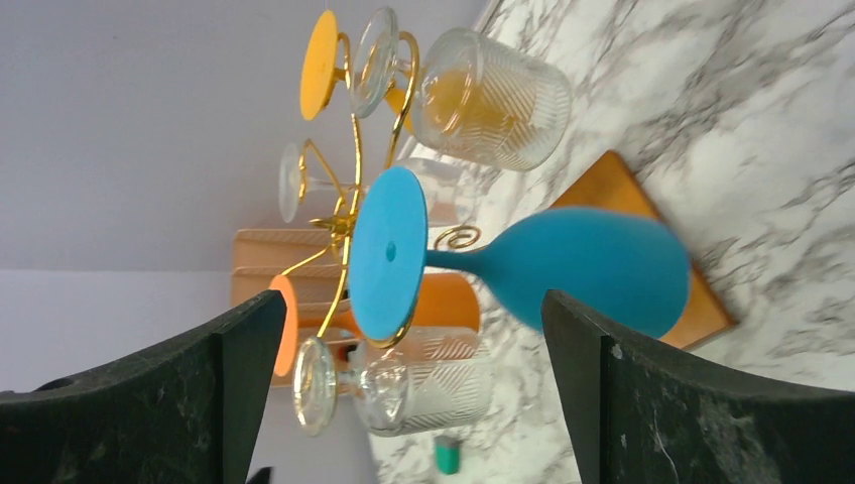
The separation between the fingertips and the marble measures four hundred thirteen millimetres.
